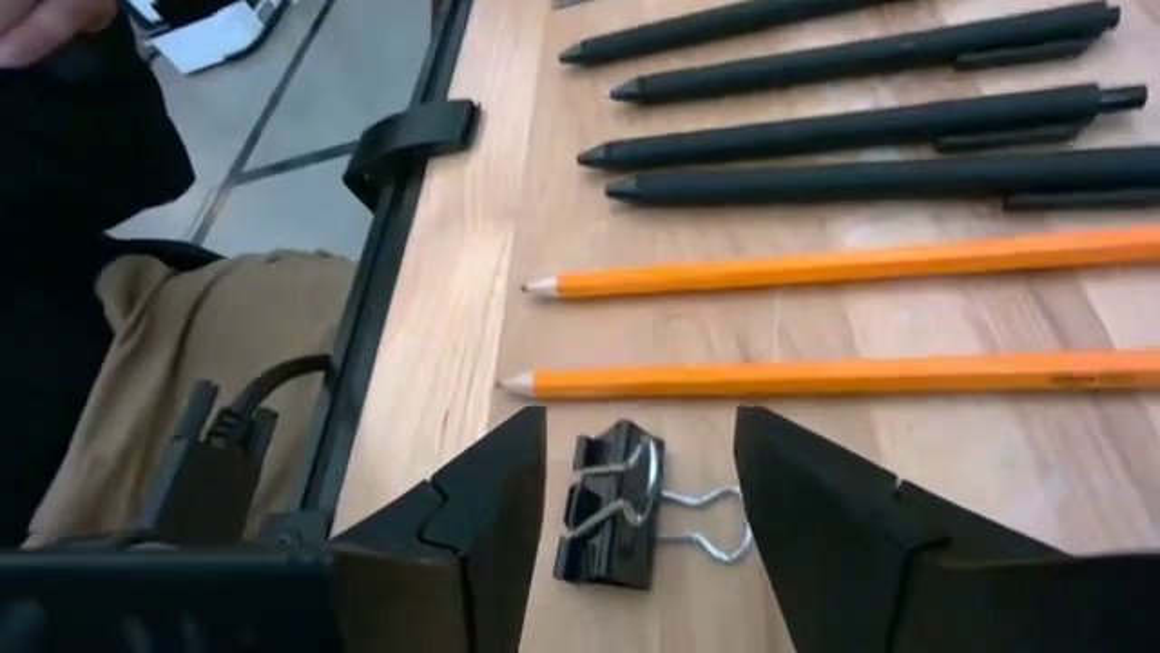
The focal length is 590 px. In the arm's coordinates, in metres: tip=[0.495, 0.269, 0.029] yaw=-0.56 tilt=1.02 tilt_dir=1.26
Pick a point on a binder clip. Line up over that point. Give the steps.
Binder clip: pixel (617, 505)
Going straight down, the gripper lands at: (680, 485)
Gap right in the picture: about -0.011 m
Gap up in the picture: about -0.007 m
Picture right, in the arm's axes = (cos(yaw), sin(yaw)) = (cos(-0.56), sin(-0.56)) = (0.847, -0.531)
Picture up, in the arm's axes = (-sin(yaw), cos(yaw)) = (0.531, 0.847)
Move = gap right * picture right + gap up * picture up = -0.011 * (0.847, -0.531) + (-0.007) * (0.531, 0.847) = (-0.013, 0.000) m
New position = tip + move = (0.495, 0.269) + (-0.013, 0.000) = (0.482, 0.269) m
Distance to move = sqrt((-0.013)^2 + 0.000^2) = 0.013 m
Lined up to begin with (within 0.02 m)? 0.013 < 0.02, so yes
